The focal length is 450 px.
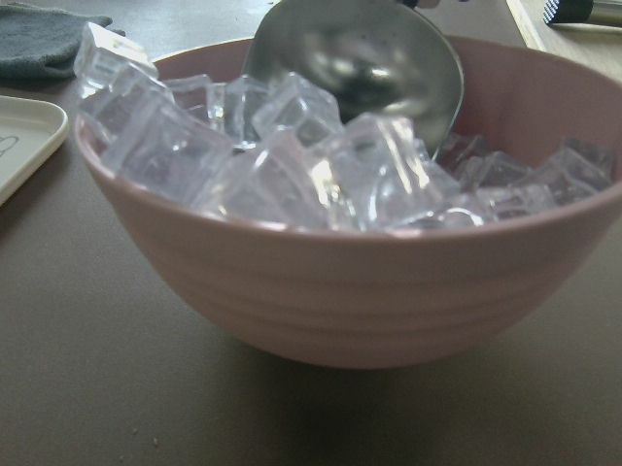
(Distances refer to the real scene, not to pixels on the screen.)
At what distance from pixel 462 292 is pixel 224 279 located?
0.059m

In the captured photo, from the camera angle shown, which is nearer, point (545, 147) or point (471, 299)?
point (471, 299)

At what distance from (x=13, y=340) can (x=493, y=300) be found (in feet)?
0.679

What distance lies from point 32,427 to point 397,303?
0.162 metres

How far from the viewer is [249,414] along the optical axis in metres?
0.187

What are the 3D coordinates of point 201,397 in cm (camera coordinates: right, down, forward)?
(-4.7, 6.9, 19.2)

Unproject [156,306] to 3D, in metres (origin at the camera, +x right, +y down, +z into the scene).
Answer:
(-0.076, 0.035, 0.222)

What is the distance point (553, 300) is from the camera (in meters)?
0.234

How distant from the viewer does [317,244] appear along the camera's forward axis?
0.095 m

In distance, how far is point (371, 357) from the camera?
13.1 centimetres

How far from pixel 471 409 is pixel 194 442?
116mm

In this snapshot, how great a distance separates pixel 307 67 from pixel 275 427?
0.166 meters

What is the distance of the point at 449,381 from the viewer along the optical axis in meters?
0.201

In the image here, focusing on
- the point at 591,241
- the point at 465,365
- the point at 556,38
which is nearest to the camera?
the point at 591,241

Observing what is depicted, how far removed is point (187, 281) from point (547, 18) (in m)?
0.480

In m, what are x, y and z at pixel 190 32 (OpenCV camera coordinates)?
(-0.118, -0.199, 0.441)

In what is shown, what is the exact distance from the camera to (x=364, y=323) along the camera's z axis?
0.116 metres

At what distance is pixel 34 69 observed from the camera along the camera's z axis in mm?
354

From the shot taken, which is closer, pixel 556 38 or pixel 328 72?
pixel 328 72

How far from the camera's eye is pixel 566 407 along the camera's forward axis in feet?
0.640

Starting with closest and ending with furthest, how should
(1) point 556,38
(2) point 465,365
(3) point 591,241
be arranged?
(3) point 591,241 < (2) point 465,365 < (1) point 556,38

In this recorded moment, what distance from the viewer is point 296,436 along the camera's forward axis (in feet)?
0.597

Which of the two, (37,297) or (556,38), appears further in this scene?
(556,38)
